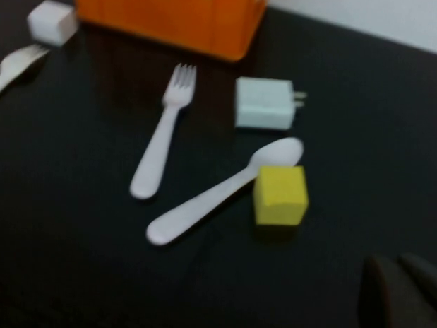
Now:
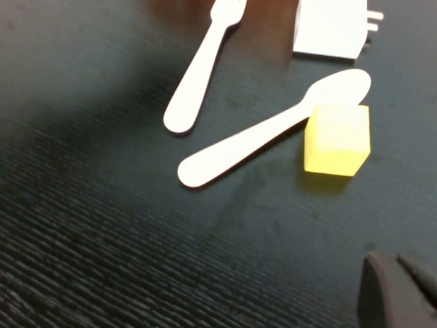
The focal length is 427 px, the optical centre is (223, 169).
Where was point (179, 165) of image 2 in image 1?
[148, 227]
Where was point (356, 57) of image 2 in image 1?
[288, 128]
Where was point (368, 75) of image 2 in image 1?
[301, 141]
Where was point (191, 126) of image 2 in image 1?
[155, 193]
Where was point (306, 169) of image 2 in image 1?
[257, 223]
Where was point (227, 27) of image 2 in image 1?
[179, 109]
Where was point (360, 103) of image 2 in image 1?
[296, 164]
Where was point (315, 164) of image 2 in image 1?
[265, 217]
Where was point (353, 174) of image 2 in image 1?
[297, 223]
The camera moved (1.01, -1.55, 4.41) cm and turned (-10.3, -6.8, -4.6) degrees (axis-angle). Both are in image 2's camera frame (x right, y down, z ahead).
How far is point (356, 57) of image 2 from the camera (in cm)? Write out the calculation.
In image 1: (288, 128)
Lens distortion: small
Without the rotation = (288, 128) rotated by (10.3, 6.8, 4.6) degrees = (351, 54)
Shift in x = 351 - 356 = -5 px, too small to triangulate
Estimated depth ≈ 34.6 cm
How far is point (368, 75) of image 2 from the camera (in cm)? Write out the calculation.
In image 1: (301, 141)
Lens distortion: small
Without the rotation = (301, 141) rotated by (10.3, 6.8, 4.6) degrees = (363, 69)
Shift in y = 69 - 75 = -6 px, too small to triangulate
Estimated depth ≈ 34.3 cm
